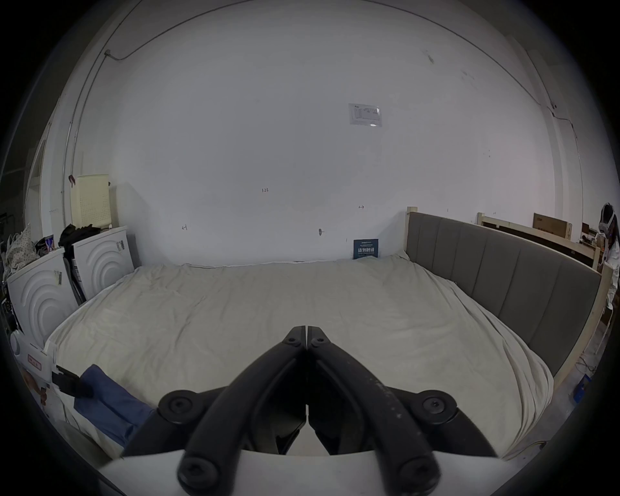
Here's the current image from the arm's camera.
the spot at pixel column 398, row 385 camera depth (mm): 307
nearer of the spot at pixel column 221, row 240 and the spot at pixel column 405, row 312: spot at pixel column 405, row 312
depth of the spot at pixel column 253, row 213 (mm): 1118
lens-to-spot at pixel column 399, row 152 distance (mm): 1031
